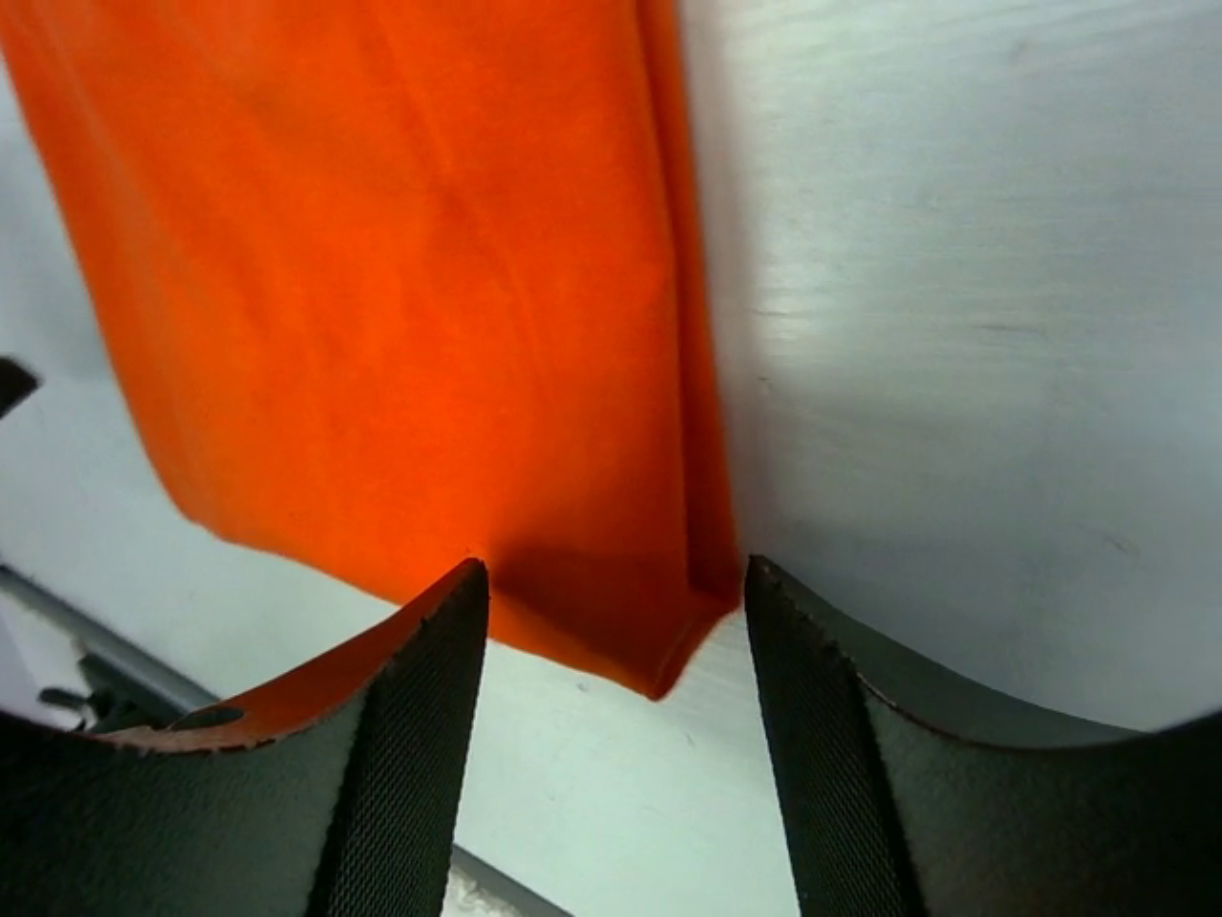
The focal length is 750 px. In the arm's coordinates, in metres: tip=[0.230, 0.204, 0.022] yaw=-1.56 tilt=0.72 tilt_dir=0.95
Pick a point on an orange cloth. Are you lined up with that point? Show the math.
Orange cloth: at (384, 234)
Spot straight below the gripper: (619, 560)
Offset right in the picture ≈ -0.059 m
Offset up in the picture ≈ 0.058 m
Picture right, in the arm's axes = (cos(yaw), sin(yaw)) = (cos(-1.56), sin(-1.56)) = (0.011, -1.000)
Picture up, in the arm's axes = (-sin(yaw), cos(yaw)) = (1.000, 0.011)
Move = offset right * picture right + offset up * picture up = -0.059 * (0.011, -1.000) + 0.058 * (1.000, 0.011) = (0.057, 0.060) m
Goal = tip + move = (0.230, 0.204) + (0.057, 0.060) = (0.287, 0.264) m
Distance to move = sqrt(0.057^2 + 0.060^2) = 0.083 m
Lined up (within 0.02 m)? 0.083 >= 0.02, so no
